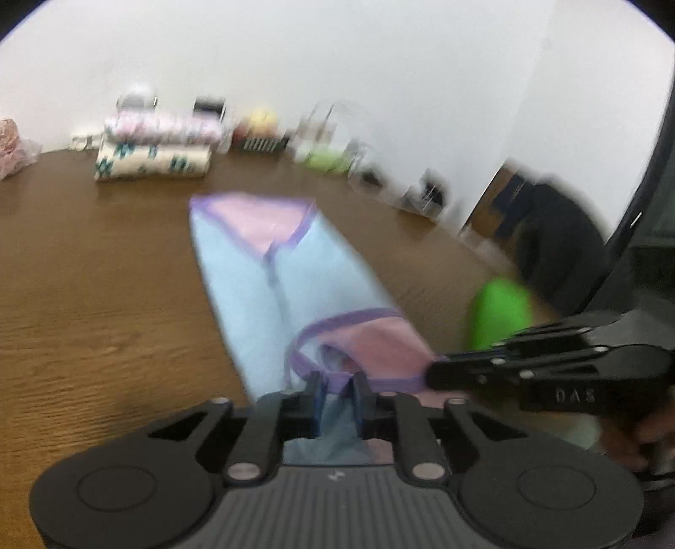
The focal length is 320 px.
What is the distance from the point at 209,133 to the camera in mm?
365

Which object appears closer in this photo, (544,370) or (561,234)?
(544,370)

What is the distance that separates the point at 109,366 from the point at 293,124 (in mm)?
721

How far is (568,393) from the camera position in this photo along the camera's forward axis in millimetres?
111

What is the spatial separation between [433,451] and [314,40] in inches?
32.16

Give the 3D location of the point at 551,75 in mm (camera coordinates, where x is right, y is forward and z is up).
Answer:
(853, 771, 905)

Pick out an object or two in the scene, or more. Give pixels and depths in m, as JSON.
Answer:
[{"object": "brown wooden desk", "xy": [93, 270], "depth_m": 0.206}, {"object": "light blue garment", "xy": [270, 270], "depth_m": 0.273}]

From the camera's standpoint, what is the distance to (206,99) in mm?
536

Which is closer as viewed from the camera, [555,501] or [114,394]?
[555,501]

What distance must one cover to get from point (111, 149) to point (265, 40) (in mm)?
444

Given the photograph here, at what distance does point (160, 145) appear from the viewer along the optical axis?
34.2cm

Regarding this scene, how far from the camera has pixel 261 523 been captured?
0.138 ft

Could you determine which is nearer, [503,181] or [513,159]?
[503,181]

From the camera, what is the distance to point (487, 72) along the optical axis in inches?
31.56

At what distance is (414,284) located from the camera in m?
0.355

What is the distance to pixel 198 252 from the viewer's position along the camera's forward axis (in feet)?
0.878

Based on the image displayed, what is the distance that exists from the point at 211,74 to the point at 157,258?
20.89 inches

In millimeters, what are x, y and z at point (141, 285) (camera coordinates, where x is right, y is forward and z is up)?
(-159, 215, 12)
